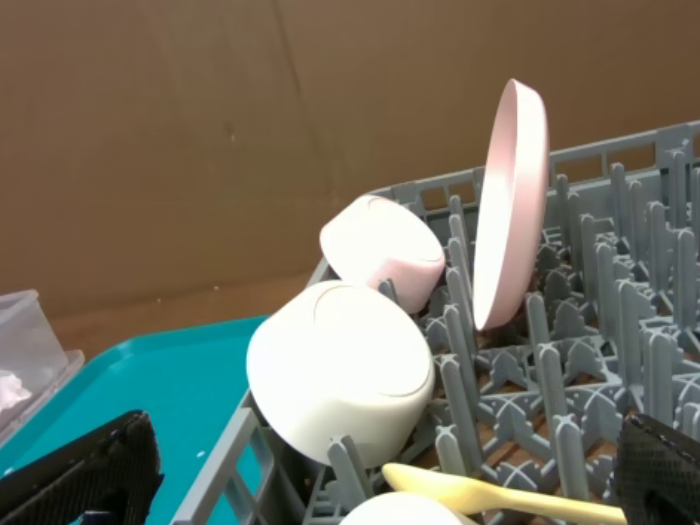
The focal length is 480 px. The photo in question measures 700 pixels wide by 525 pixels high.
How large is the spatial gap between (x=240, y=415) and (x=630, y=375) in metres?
0.245

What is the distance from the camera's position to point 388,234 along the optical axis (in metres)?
0.416

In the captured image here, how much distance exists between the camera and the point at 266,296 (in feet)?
2.103

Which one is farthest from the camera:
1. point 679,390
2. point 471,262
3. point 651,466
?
point 471,262

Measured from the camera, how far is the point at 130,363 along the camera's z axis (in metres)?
0.581

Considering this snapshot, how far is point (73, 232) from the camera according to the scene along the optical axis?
726 millimetres

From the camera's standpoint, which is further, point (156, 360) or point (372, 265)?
point (156, 360)

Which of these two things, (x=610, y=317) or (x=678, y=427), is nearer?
(x=678, y=427)

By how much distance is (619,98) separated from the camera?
512mm

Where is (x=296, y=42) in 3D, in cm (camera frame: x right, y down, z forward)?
(-5.9, -24.9, 54.9)

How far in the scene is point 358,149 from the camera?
0.593 m

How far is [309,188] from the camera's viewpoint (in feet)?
2.057

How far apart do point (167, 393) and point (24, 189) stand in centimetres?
41.9

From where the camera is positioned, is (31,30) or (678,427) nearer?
(678,427)

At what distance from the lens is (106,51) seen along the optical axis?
1.948 ft

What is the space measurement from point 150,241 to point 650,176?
642mm

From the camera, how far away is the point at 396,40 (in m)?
0.529

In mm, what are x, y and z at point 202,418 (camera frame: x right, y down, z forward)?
(-129, 138, 437)

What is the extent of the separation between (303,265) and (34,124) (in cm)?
39.5

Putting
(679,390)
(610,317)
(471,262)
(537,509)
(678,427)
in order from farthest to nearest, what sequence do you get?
(471,262) → (610,317) → (679,390) → (678,427) → (537,509)

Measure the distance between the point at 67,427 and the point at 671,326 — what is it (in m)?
0.550

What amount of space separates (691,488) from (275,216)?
61.3 centimetres

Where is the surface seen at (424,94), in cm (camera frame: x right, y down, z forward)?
(8.6, -19.3, 54.9)
